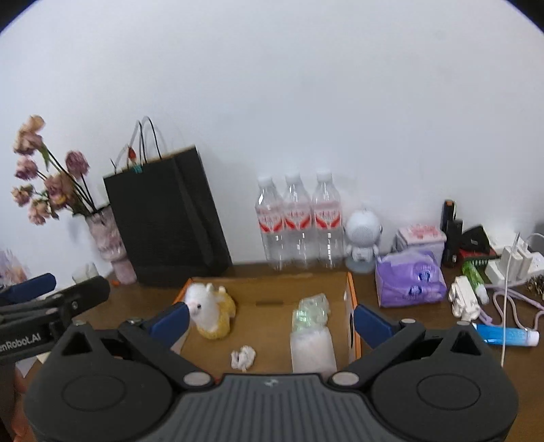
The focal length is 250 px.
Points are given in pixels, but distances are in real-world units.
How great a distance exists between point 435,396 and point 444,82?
0.588 m

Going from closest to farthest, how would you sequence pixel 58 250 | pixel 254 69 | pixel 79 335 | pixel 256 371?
pixel 79 335, pixel 256 371, pixel 254 69, pixel 58 250

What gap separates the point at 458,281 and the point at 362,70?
0.458 m

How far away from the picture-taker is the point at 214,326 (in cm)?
41.3

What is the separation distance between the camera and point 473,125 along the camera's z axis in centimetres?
38.0

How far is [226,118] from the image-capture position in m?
0.494

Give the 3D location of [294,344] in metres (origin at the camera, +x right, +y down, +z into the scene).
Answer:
(0.034, 0.150, 0.359)

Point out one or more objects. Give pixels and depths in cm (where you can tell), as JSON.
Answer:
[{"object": "crumpled green wrapper", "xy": [311, 309], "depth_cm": 39.4}, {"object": "cardboard box", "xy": [353, 302]}, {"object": "white packet", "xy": [313, 346], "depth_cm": 34.8}, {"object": "black paper bag", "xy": [169, 217], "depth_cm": 51.5}]

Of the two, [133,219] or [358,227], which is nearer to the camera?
[358,227]

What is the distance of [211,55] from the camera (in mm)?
420

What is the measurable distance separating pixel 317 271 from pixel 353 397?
540mm

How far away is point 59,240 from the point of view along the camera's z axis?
82.6 cm

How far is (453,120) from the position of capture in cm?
39.3

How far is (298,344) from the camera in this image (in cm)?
35.7

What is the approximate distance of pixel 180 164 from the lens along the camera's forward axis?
1.536 feet

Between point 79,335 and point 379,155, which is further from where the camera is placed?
point 379,155

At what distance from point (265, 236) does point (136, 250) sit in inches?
13.37

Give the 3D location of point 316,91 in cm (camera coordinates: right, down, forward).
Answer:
(8.8, -30.8, 43.4)
